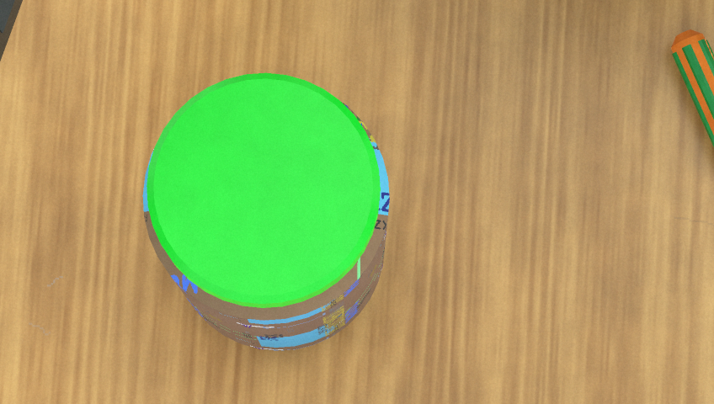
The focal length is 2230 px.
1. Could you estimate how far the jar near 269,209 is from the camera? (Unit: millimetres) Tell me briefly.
It's roughly 597 mm from the lens.
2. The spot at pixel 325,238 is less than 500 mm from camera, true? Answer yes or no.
no
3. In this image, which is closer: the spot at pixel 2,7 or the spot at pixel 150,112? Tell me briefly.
That's the spot at pixel 2,7.
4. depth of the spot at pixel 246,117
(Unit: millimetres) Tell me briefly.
Its depth is about 601 mm.
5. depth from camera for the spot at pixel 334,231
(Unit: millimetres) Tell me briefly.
Around 596 mm.
